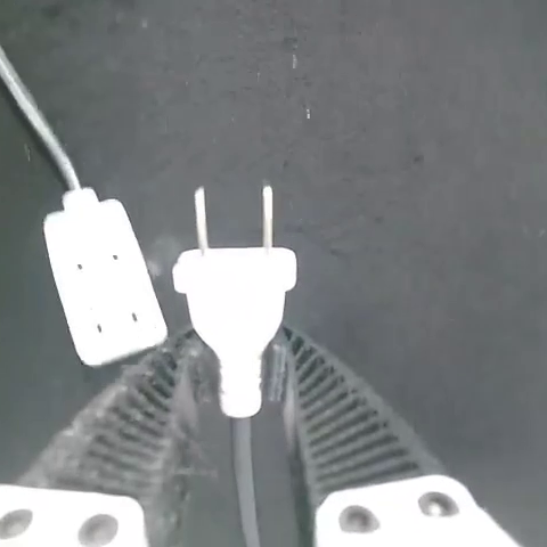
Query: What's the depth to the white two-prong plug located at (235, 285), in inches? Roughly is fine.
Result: About 5 in.
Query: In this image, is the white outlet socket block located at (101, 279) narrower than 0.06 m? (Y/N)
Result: Y
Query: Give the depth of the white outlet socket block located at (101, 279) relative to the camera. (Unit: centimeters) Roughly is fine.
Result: That's 18 cm.
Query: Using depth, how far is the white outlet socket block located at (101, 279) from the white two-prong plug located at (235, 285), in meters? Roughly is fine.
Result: About 0.08 m, straight-line.
